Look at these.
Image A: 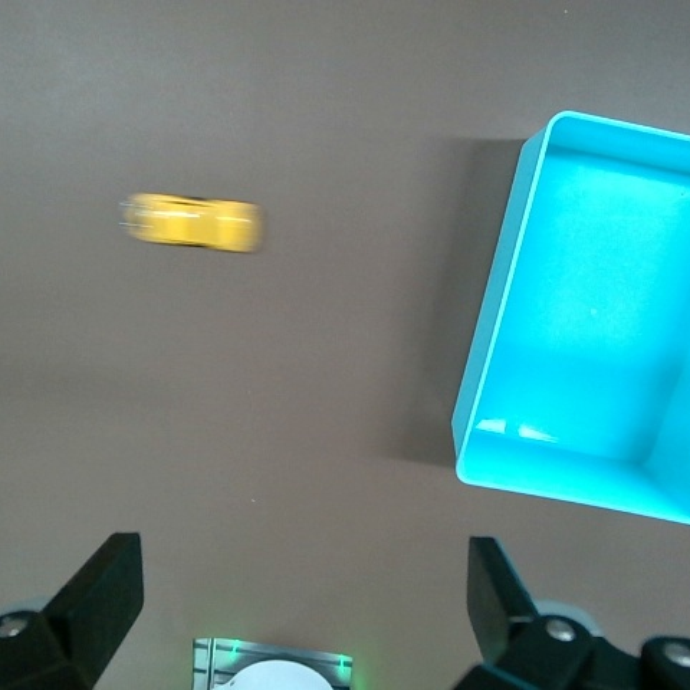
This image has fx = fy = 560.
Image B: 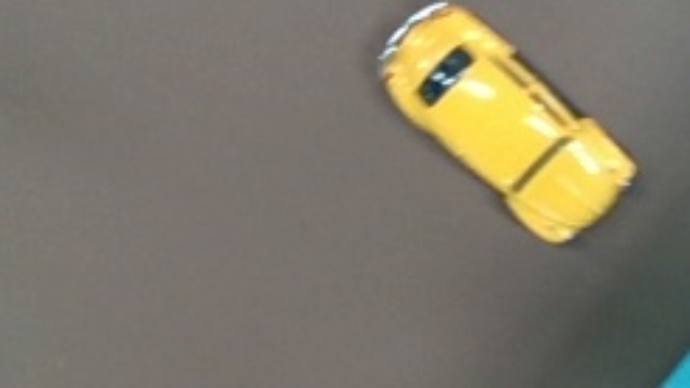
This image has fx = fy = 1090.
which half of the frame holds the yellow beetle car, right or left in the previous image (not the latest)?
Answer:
Left.
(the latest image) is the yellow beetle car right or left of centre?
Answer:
Right.
